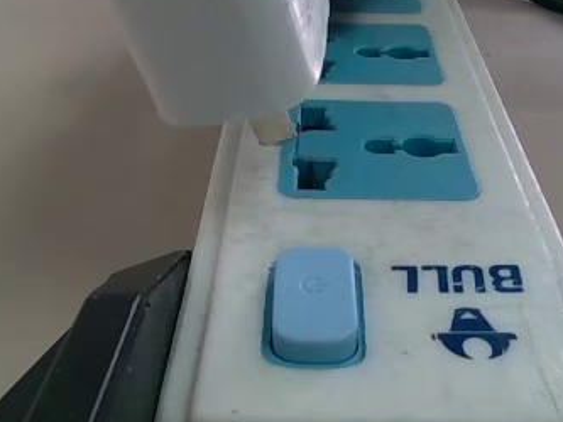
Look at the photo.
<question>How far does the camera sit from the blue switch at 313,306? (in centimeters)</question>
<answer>8.3</answer>
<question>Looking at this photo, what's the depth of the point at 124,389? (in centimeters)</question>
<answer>6.9</answer>
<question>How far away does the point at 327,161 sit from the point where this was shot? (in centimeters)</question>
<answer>11.5</answer>
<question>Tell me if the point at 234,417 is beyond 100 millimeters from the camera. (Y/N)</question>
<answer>N</answer>
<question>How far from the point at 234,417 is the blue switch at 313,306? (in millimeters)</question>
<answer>17</answer>
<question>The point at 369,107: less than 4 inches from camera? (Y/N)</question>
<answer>N</answer>
